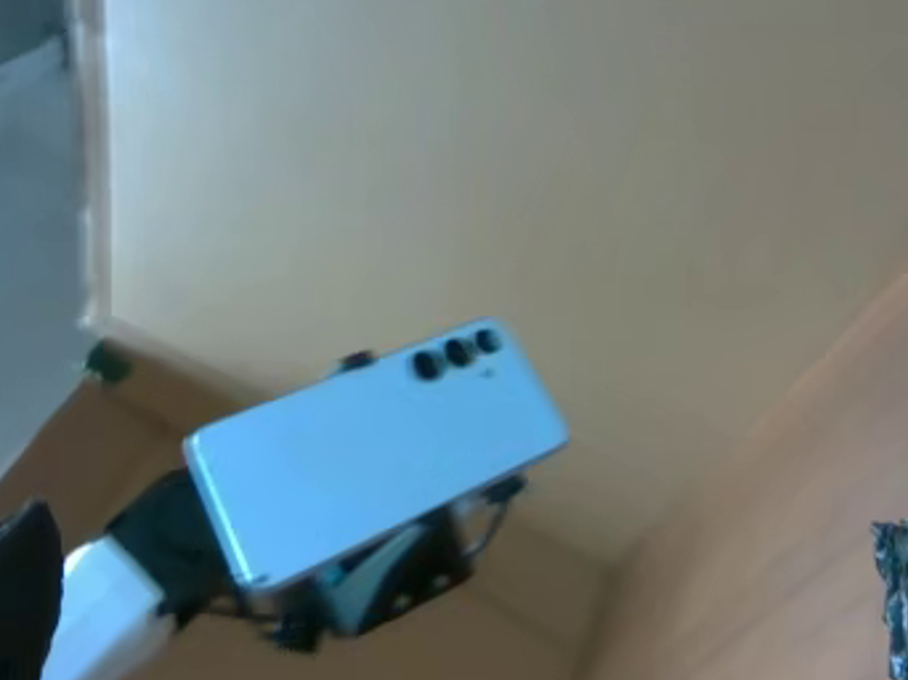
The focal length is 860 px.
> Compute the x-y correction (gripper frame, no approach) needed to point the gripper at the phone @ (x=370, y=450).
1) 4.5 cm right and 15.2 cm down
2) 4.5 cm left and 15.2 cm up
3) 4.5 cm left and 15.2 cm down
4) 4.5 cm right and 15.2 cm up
3
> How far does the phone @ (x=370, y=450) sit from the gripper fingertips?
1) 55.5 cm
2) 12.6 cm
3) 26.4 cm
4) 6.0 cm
3
